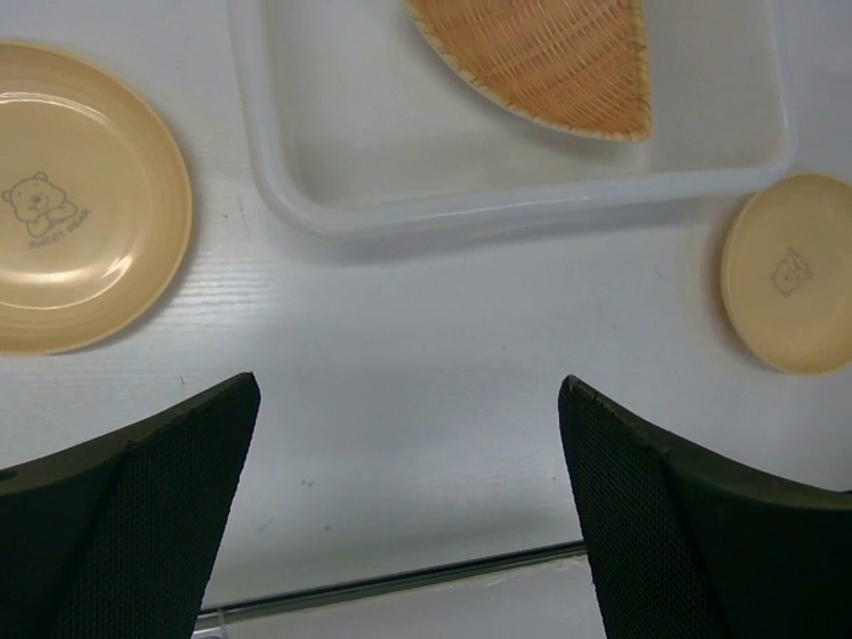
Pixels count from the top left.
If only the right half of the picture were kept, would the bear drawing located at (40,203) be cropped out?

Yes

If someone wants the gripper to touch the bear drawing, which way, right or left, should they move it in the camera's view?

Left

